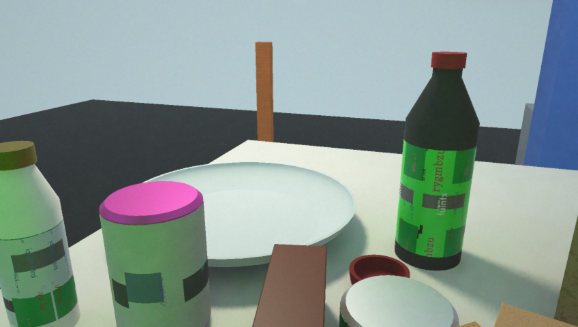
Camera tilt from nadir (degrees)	72
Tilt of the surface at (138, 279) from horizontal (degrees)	90
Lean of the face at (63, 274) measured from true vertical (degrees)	0
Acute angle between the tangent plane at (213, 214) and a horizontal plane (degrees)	0
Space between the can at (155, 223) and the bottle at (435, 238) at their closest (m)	0.199
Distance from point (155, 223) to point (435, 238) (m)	0.264
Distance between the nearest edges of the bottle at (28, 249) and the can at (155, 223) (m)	0.034
